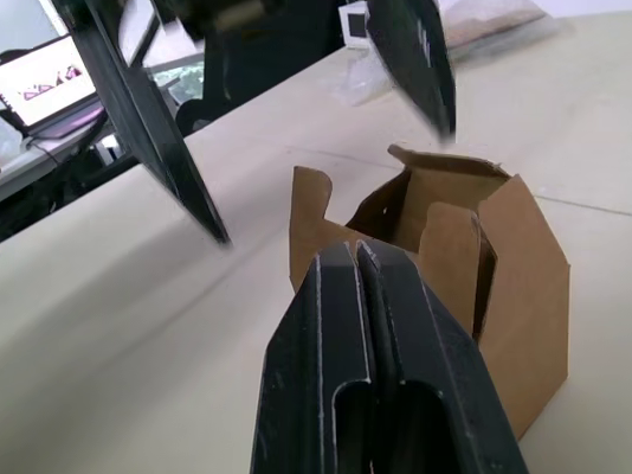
Query: Which is farther away in this picture, pixel (x=571, y=189) or pixel (x=226, y=283)?
Result: pixel (x=226, y=283)
Query: What's the distance from my viewpoint to pixel (x=300, y=204)? (in m) A rough figure will do. Digits only.
Result: 0.15
Query: Estimate how far from the lens pixel (x=276, y=350) is. (in m) A rough figure will do. Digits only.
Result: 0.07
Query: Farther one, pixel (x=200, y=273) or pixel (x=500, y=275)?
Result: pixel (x=200, y=273)
Query: What's the distance from my viewpoint to pixel (x=423, y=199)? (in m) A rough figure will do. Digits only.
Result: 0.17
Query: Not the pixel distance, the real one: how far is pixel (x=571, y=189) from pixel (x=200, y=273)? (in m) A rough figure will do. Digits only.
Result: 0.27
Query: What distance is there between pixel (x=276, y=350) and pixel (x=500, y=275)? (in m) A rough figure will do. Digits only.
Result: 0.08
